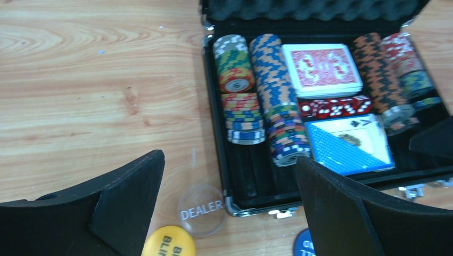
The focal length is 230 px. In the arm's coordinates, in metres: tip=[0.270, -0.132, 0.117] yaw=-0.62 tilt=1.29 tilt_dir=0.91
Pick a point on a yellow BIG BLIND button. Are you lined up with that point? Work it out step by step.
Yellow BIG BLIND button: at (170, 241)
Spot straight below the gripper: (215, 186)
Gap right in the picture ≈ -0.040 m
Gap up in the picture ≈ -0.053 m
Picture right, in the arm's axes = (cos(yaw), sin(yaw)) = (cos(-0.62), sin(-0.62)) = (0.814, -0.581)
Picture up, in the arm's axes = (-sin(yaw), cos(yaw)) = (0.581, 0.814)
Move = gap right × picture right + gap up × picture up = -0.040 × (0.814, -0.581) + (-0.053) × (0.581, 0.814) = (-0.063, -0.020) m
Target = tip + move = (0.270, -0.132) + (-0.063, -0.020) = (0.207, -0.152) m
Distance to move = √((-0.063)² + (-0.020)²) = 0.066 m
Lined up (within 0.02 m)? 0.066 ≥ 0.02, so no
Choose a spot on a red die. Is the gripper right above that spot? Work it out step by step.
Red die: at (362, 101)
Spot straight below the gripper: (215, 186)
Gap right in the picture ≈ 0.170 m
Gap up in the picture ≈ 0.103 m
Picture right, in the arm's axes = (cos(yaw), sin(yaw)) = (cos(-0.62), sin(-0.62)) = (0.814, -0.581)
Picture up, in the arm's axes = (-sin(yaw), cos(yaw)) = (0.581, 0.814)
Move = gap right × picture right + gap up × picture up = 0.170 × (0.814, -0.581) + 0.103 × (0.581, 0.814) = (0.198, -0.015) m
Target = tip + move = (0.270, -0.132) + (0.198, -0.015) = (0.468, -0.147) m
Distance to move = √(0.198² + (-0.015)²) = 0.199 m
Lined up (within 0.02 m)? 0.199 ≥ 0.02, so no
